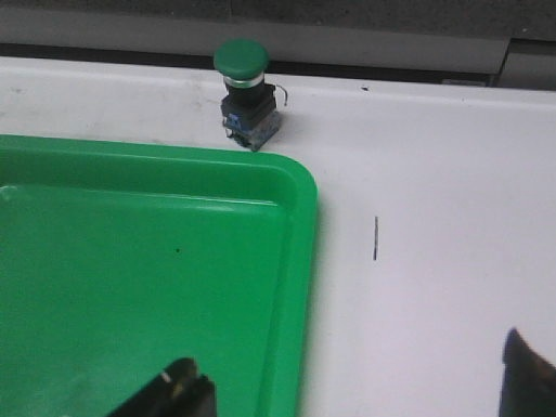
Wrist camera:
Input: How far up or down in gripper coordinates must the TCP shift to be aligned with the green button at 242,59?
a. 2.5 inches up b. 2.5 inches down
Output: a. 2.5 inches up
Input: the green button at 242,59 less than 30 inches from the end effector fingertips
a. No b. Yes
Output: b. Yes
